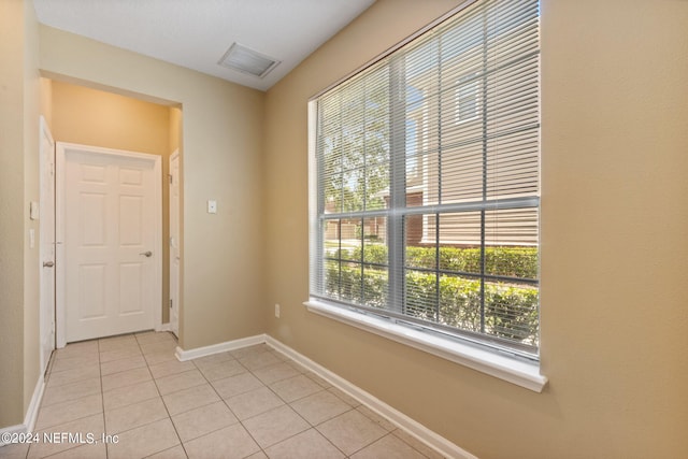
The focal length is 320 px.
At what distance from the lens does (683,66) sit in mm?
1014

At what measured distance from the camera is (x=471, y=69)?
1.61 metres

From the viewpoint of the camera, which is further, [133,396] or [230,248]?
[230,248]

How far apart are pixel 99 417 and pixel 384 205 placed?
7.19 ft

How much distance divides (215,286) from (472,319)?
7.73 feet

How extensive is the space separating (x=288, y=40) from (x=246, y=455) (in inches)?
107

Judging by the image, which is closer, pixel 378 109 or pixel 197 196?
pixel 378 109

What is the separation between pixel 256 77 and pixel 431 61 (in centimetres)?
189

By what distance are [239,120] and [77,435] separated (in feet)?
8.74

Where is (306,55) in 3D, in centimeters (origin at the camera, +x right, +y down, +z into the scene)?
(-31, -144, 267)

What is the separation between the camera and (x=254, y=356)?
297cm

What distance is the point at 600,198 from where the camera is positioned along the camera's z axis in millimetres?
1177

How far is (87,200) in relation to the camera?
3.35 meters

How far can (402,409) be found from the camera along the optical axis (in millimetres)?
1883

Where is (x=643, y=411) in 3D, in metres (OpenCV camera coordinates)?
(1.00, 0.61, 1.08)

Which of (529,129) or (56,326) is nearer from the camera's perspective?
(529,129)

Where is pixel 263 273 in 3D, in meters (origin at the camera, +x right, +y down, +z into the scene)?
(-0.83, 0.46, 3.37)

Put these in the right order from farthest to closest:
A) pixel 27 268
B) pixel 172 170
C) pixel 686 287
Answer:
pixel 172 170 > pixel 27 268 > pixel 686 287

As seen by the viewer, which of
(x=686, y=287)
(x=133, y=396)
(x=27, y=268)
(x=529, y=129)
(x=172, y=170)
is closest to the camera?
(x=686, y=287)

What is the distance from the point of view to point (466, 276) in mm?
1620

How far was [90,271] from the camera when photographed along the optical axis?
337 cm

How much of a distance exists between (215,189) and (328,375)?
194cm

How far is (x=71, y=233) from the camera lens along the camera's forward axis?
3260 mm
